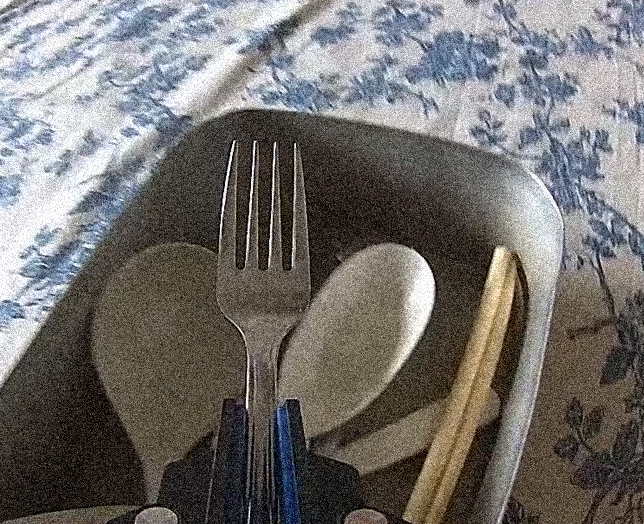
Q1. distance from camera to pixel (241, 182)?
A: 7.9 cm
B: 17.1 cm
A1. B

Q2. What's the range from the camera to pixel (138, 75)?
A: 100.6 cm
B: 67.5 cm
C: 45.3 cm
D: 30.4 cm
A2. D

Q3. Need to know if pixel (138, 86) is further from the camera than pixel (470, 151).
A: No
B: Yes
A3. B

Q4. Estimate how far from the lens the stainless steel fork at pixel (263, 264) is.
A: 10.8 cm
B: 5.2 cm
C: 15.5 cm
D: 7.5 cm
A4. C

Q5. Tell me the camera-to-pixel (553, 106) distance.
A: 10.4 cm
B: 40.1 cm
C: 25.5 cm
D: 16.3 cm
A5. C

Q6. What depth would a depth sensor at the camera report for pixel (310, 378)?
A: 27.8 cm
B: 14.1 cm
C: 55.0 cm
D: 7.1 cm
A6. B

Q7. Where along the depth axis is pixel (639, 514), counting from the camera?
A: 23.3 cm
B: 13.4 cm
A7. B

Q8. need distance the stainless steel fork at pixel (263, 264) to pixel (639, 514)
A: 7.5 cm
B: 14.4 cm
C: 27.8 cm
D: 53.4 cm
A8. B

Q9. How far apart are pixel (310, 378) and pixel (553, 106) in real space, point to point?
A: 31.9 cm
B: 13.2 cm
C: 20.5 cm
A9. C

